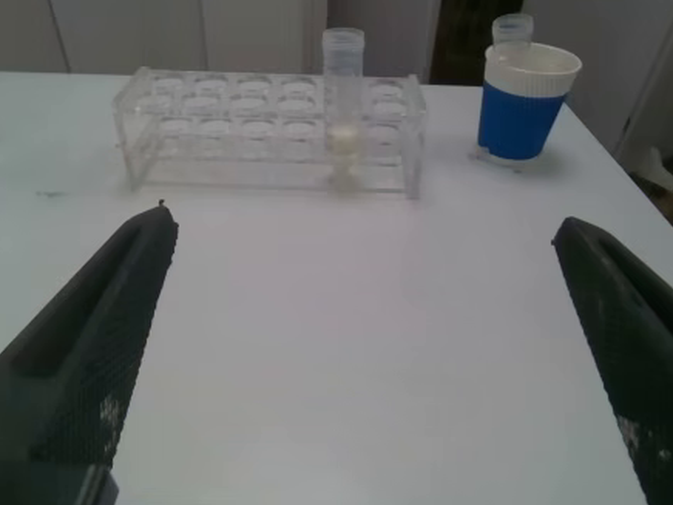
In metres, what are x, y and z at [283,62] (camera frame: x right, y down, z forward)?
(-0.120, -0.428, 1.125)

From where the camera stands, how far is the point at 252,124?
0.386 meters

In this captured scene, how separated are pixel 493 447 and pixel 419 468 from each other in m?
0.040

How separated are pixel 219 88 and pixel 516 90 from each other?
242mm

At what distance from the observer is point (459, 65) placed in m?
2.568

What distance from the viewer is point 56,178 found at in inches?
16.41

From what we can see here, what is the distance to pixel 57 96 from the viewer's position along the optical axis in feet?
1.768

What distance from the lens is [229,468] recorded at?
0.775ft

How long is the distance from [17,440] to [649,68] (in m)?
1.721

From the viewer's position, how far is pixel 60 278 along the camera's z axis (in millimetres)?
327

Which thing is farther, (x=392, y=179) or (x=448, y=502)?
(x=392, y=179)

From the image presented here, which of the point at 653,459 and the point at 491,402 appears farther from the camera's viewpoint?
the point at 491,402

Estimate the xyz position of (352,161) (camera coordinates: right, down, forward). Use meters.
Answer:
(0.013, -0.073, 0.401)

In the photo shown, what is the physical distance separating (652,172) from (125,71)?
169.9 cm

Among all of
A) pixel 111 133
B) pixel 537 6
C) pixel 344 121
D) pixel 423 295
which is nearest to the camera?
pixel 423 295

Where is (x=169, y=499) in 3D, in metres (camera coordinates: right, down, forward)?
(-0.076, 0.112, 0.224)

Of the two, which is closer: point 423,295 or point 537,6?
point 423,295

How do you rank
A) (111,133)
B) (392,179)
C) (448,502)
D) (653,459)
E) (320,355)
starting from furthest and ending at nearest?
1. (111,133)
2. (392,179)
3. (320,355)
4. (448,502)
5. (653,459)

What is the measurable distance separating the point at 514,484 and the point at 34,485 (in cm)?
22.7

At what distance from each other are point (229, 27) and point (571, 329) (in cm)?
115.9

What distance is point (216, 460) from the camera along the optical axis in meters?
0.239

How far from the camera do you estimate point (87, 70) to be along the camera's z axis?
54.66 inches

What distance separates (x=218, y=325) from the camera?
0.995ft
